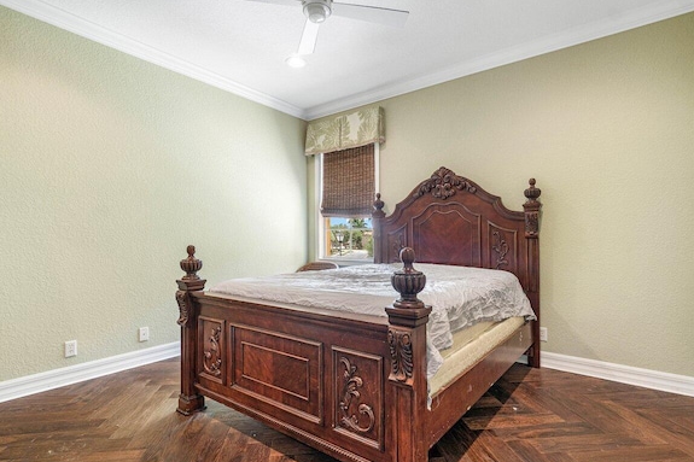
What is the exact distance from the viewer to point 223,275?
3.88m

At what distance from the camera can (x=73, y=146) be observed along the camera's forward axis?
113 inches

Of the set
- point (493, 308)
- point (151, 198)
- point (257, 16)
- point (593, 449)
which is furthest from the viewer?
point (151, 198)

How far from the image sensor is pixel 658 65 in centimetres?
260

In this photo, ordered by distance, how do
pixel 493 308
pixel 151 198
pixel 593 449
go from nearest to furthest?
pixel 593 449, pixel 493 308, pixel 151 198

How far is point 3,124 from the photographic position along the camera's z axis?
8.41 feet

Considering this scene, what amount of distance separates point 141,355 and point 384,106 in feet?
11.3

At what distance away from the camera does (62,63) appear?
2.82m

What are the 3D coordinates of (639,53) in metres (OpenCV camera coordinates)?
(2.18, -1.32, 2.68)

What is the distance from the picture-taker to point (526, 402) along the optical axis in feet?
7.70

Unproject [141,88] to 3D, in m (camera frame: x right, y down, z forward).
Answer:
(-1.79, -1.25, 3.28)

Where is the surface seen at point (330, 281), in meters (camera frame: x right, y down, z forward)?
(-0.10, 0.32, 2.28)

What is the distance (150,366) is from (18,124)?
2.07 metres

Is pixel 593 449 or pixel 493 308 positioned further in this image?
pixel 493 308

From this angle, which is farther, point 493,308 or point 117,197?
point 117,197

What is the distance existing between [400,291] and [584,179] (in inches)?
91.6

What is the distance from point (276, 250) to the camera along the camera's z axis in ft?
14.5

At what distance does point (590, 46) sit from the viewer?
288 centimetres

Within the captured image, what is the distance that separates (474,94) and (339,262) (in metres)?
2.39

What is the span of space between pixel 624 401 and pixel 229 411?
254 centimetres

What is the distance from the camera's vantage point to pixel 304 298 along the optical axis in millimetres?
1832

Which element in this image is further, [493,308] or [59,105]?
[59,105]

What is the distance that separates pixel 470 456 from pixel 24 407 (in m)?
2.74
